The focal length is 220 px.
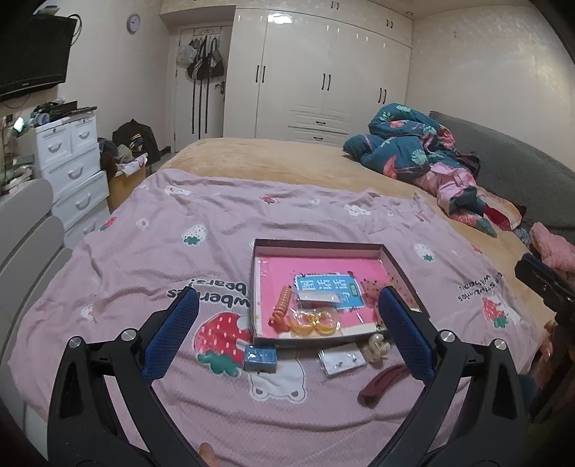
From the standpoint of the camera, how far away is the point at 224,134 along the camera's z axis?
2.487 metres

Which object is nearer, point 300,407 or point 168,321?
point 168,321

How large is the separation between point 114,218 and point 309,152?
1.251 metres

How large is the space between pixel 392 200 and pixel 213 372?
82.9 centimetres

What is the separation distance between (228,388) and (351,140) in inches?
61.60

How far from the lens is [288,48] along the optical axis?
198.3 cm

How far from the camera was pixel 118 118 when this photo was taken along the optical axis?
1501 millimetres

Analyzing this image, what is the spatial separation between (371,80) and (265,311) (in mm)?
3048

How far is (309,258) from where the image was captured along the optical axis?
478 millimetres

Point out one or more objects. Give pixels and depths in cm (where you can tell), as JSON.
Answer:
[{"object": "clear earring card", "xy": [341, 361]}, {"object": "blue card", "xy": [329, 289], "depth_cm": 40.1}, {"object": "maroon hair clip", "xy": [381, 383], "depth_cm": 23.3}, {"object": "shallow pink-lined box", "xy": [316, 248], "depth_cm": 47.9}, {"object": "small blue packet", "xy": [261, 357], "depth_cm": 25.0}, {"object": "pearl clip", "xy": [376, 347], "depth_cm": 26.8}]

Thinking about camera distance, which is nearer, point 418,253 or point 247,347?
point 247,347

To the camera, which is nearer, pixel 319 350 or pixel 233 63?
pixel 319 350

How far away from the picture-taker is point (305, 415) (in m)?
0.199

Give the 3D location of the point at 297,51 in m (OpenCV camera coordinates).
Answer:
(0.128, -2.125, 2.014)

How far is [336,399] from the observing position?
0.221 m

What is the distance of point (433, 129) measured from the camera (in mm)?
1082

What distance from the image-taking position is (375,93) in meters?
2.363

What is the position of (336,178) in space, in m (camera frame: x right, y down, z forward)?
(0.236, -0.241, 1.015)
